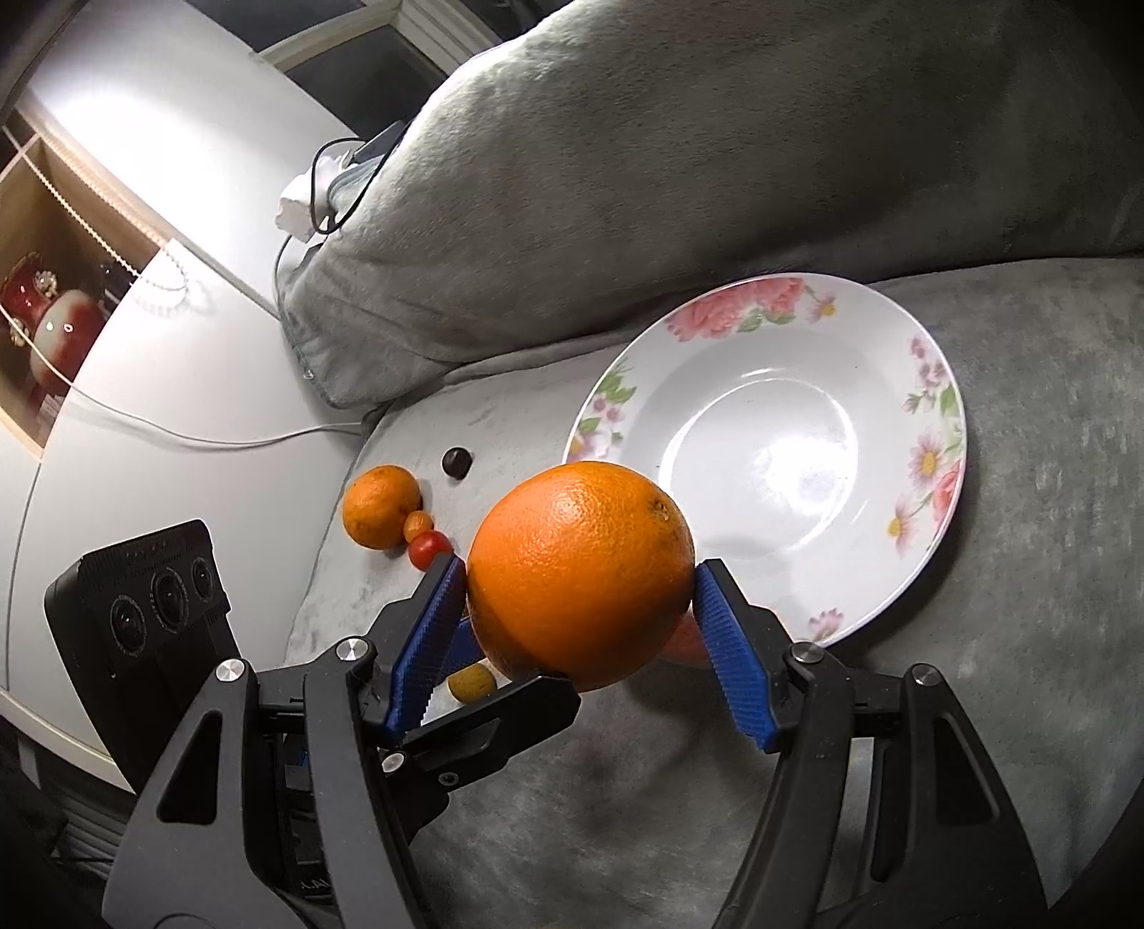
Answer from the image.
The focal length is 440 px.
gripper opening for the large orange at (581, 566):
59 mm
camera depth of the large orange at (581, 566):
97 mm
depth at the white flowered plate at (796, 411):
177 mm
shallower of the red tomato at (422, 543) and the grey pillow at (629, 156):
The grey pillow
